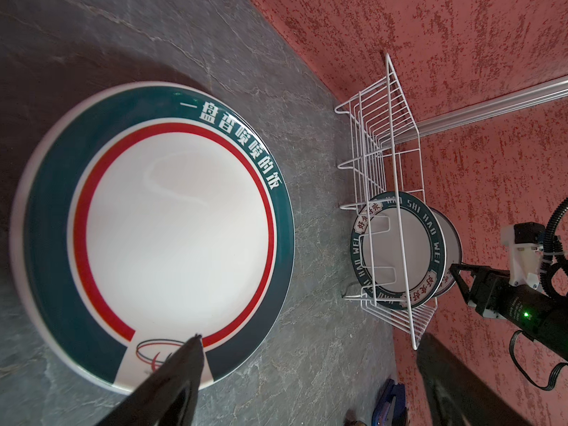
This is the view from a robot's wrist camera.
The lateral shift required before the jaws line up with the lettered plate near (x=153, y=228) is 11 centimetres left.
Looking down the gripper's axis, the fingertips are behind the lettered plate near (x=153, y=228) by 9 centimetres.
